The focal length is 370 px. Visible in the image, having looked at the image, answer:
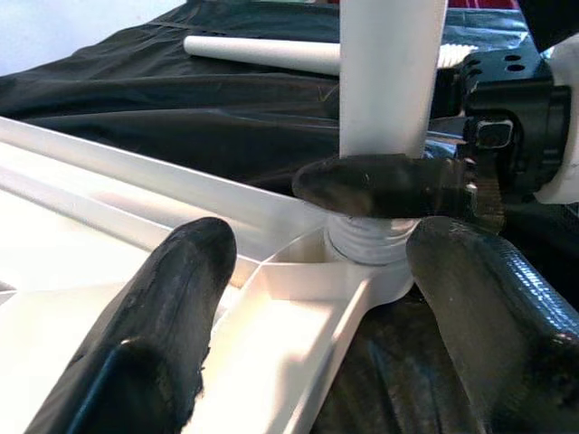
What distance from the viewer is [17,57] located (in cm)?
55.4

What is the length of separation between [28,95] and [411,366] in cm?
40.8

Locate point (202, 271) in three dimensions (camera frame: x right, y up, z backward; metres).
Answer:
(-0.019, -0.011, -0.078)

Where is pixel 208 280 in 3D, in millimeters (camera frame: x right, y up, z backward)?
(-19, -14, -82)

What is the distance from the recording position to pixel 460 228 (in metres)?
0.083

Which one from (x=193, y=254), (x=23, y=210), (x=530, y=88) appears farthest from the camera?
(x=23, y=210)

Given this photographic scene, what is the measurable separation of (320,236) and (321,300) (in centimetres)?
3.3

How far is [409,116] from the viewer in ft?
0.464

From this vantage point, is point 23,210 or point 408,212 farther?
point 23,210

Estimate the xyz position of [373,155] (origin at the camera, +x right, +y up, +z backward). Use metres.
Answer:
(0.032, 0.025, -0.147)

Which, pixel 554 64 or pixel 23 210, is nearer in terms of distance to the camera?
pixel 554 64

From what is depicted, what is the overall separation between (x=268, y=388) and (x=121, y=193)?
179 mm

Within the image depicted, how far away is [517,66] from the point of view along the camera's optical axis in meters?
0.138

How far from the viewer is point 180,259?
0.073 meters

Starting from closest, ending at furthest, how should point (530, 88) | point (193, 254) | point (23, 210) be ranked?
point (193, 254) < point (530, 88) < point (23, 210)

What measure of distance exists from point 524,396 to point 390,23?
11.9cm

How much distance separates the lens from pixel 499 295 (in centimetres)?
6.5

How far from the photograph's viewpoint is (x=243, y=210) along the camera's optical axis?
22.4 cm

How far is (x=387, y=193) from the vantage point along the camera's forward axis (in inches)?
5.50

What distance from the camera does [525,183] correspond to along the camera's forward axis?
15.0 centimetres

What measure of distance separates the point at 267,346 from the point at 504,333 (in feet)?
0.425

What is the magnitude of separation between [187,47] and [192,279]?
1.603 ft

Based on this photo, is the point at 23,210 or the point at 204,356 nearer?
the point at 204,356
